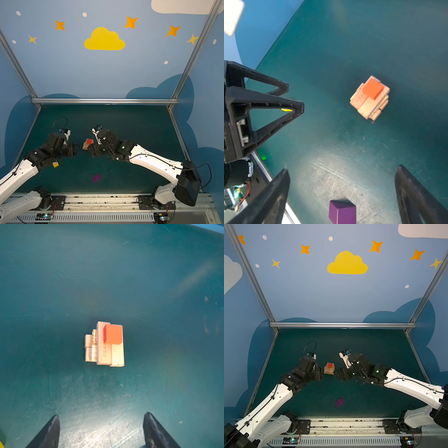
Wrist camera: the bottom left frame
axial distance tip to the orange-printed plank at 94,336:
16.1 cm
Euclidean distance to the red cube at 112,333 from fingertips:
14.5 cm
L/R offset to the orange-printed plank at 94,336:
1.1 cm to the left
